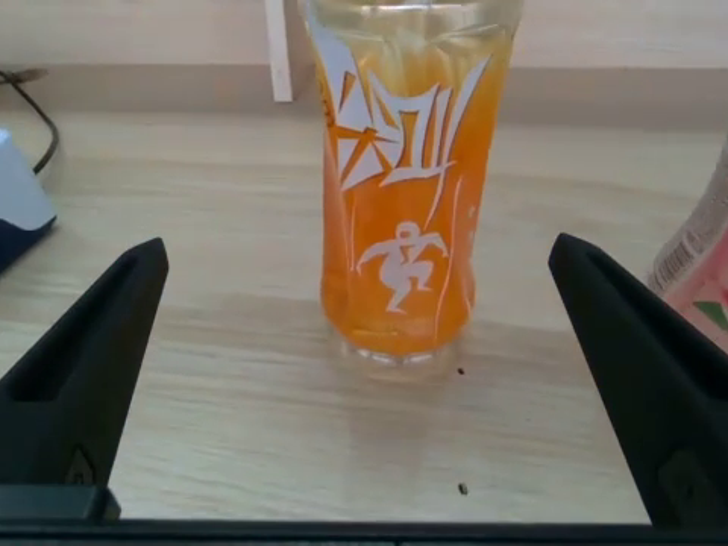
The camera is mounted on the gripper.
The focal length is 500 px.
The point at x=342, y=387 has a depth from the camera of 0.226 metres.
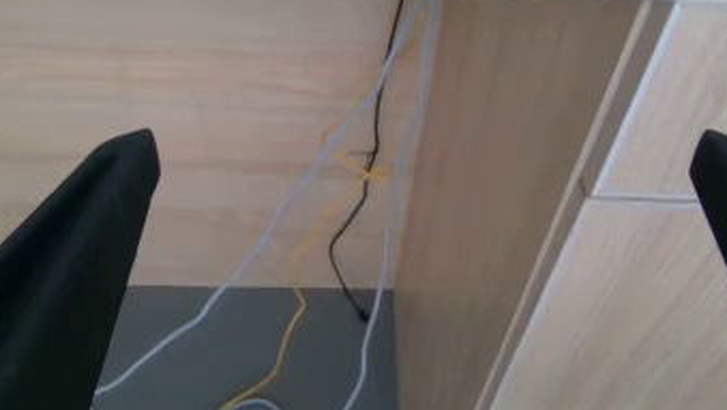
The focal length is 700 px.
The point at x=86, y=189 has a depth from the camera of 0.111 metres.
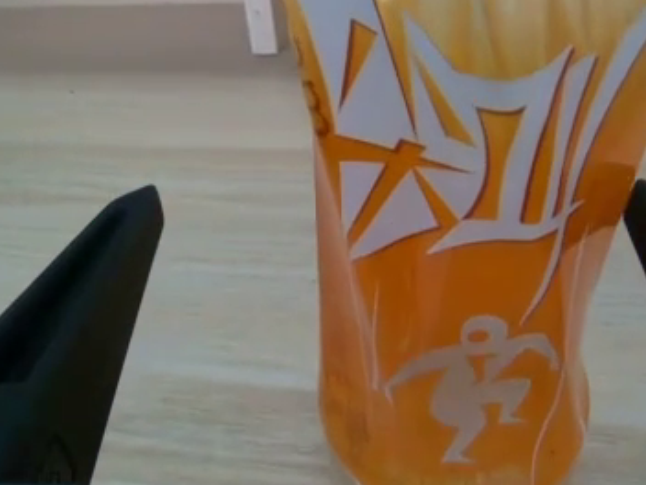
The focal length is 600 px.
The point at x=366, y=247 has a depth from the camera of 0.098 metres.
